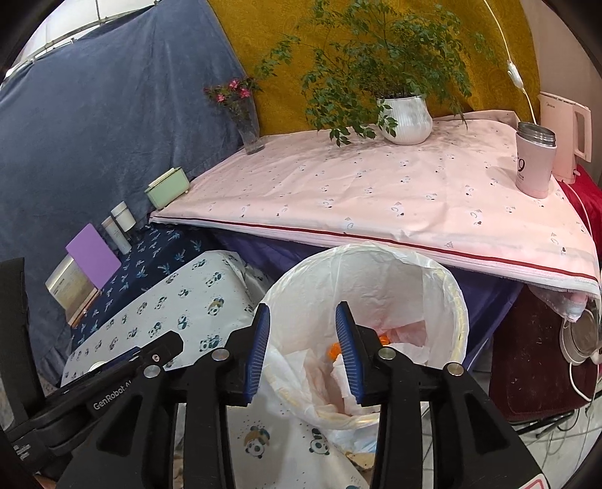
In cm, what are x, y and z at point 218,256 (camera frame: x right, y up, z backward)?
(-18.2, -0.7, -48.2)

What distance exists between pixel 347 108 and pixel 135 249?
97.2 cm

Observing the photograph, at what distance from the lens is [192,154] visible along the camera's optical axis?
3.310ft

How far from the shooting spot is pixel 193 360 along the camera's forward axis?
0.919 feet

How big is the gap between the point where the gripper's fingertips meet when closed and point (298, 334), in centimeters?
24.8

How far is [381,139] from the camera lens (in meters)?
0.629

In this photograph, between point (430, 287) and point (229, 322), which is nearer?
point (430, 287)

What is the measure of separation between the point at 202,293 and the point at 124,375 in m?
0.329

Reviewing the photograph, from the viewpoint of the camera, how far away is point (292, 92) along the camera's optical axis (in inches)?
34.09

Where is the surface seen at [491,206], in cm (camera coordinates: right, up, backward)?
(29.2, 7.2, -26.9)

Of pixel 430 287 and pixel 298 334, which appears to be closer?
pixel 430 287

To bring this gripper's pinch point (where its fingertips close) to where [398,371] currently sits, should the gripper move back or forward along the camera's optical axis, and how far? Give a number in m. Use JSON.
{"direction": "back", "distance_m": 0.063}

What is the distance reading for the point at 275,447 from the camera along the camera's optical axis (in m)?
0.167

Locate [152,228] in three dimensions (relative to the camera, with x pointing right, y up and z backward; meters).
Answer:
(-0.711, 0.116, -0.941)

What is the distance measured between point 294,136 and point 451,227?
97.0cm

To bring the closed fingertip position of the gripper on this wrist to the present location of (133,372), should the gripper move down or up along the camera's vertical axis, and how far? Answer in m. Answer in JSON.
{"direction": "down", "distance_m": 0.022}

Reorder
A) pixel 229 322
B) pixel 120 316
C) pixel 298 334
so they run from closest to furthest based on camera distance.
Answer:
1. pixel 229 322
2. pixel 298 334
3. pixel 120 316

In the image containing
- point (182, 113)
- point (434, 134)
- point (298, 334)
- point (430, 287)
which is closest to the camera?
point (430, 287)

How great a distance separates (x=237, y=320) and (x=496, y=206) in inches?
16.98

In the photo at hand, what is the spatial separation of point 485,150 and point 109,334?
1.036 meters

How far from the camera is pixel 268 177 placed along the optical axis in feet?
2.134

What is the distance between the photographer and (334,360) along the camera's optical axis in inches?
13.10

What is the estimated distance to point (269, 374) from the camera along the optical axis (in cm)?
22.3

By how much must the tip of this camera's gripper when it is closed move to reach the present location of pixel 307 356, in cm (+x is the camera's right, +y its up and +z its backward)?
(0.6, -9.3, -14.1)

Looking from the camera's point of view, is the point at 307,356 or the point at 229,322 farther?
the point at 229,322

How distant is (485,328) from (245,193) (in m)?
0.746

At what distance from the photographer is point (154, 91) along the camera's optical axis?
0.724m
